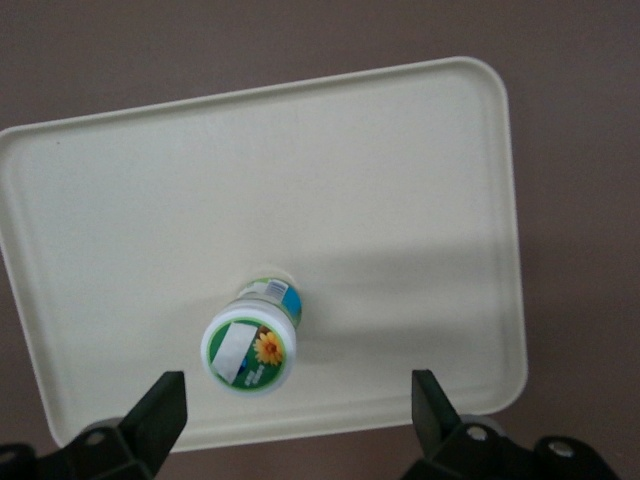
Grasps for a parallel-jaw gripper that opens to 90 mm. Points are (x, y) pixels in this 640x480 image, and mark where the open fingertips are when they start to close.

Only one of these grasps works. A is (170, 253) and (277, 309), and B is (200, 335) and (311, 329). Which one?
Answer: B

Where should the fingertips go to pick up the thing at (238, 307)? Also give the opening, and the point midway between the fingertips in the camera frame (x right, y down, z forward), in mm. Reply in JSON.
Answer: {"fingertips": [[202, 309], [310, 359]], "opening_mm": 77, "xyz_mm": [-44, 61, 249]}

